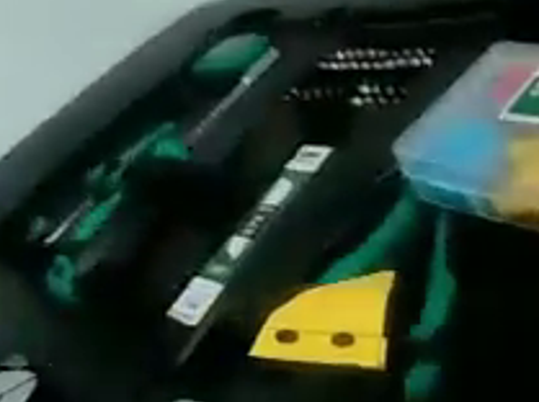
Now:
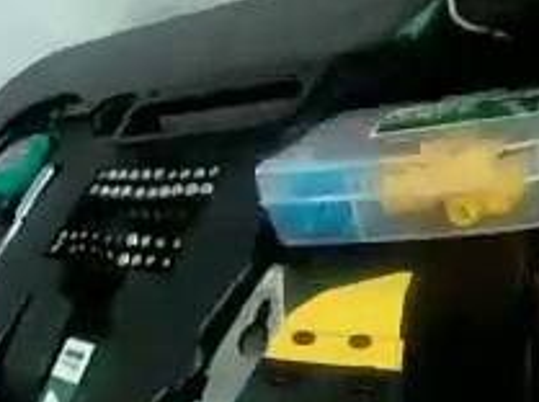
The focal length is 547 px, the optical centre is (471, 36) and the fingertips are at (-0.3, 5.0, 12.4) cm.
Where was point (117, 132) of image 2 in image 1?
[336, 30]
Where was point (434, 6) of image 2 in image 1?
out of view
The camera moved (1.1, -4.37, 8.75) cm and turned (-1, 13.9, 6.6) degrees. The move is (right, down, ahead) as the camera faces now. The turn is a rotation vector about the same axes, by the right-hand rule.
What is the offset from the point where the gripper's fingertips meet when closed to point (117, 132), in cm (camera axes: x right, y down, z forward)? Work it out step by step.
Match in image 1: (336, 30)
Lens distortion: too large to triangulate
Estimated depth ~ 22.7 cm
Right of the camera ~ -17.6 cm
Down from the camera ~ 4.8 cm
From the fingertips = (right, down, depth) - fingertips = (-17.6, 4.8, 22.7) - (-0.3, 5.0, 12.4) = (-17.3, -0.2, 10.3) cm
Between the fingers? no
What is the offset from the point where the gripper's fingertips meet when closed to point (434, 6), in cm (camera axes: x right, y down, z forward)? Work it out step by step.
Match in image 1: out of view, so can't triangulate
Estimated depth ~ 31.9 cm
Right of the camera = (x - centre x) * depth / focal length = (434 - 471) * 31.9 / 547 = -2.2 cm
Down from the camera = (y - centre y) * depth / focal length = (6 - 36) * 31.9 / 547 = -1.7 cm
From the fingertips = (right, down, depth) - fingertips = (-2.2, -1.7, 31.9) - (-0.3, 5.0, 12.4) = (-1.9, -6.7, 19.5) cm
Between the fingers? no
